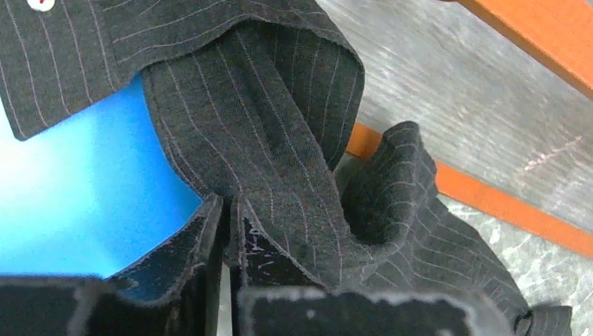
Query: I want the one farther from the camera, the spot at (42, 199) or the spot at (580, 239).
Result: spot at (580, 239)
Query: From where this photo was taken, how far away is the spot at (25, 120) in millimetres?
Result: 185
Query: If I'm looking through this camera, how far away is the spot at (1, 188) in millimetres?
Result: 195
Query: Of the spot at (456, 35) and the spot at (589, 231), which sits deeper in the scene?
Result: spot at (589, 231)
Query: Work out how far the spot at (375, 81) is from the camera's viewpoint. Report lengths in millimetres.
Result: 309
